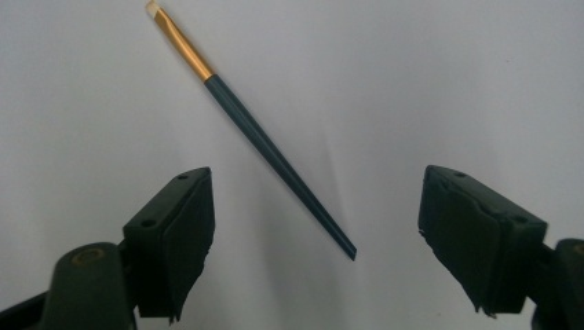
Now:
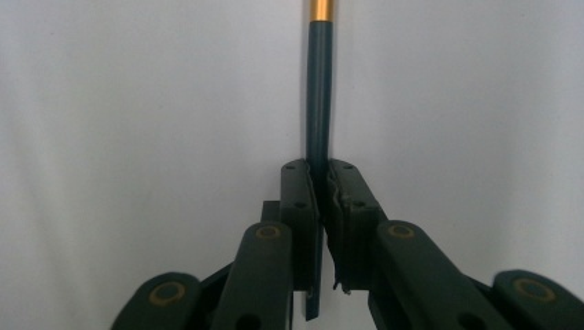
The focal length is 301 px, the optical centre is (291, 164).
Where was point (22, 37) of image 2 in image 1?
[28, 98]
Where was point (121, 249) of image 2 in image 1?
hidden
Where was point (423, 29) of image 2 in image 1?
[324, 64]
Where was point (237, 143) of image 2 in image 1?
[201, 159]
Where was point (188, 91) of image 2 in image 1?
[159, 124]
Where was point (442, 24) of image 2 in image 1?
[337, 59]
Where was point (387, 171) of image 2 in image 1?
[317, 166]
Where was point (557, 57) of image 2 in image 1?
[417, 74]
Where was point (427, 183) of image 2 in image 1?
[348, 172]
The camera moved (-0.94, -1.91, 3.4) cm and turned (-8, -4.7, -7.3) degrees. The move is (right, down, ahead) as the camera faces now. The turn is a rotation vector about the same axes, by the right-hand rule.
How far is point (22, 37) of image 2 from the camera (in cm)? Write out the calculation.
Same point in image 1: (28, 98)
Lens distortion: small
With the camera's turn undone = (28, 98) rotated by (8, 4.7, 7.3) degrees = (70, 27)
Shift in x = 70 - 22 = 48 px
Pixels from centre = 70 - 291 = -221 px
Depth = (focal length * move right - pixels from centre * move ahead) / shift = (301 * (-0.94) - (-221) * 3.4) / 48 = (-282.94 - (-751.4)) / 48 = 468.46 / 48 = 9.8 cm
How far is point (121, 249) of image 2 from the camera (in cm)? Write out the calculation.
Same point in image 1: hidden, so can't triangulate
Depth ~ 11.6 cm
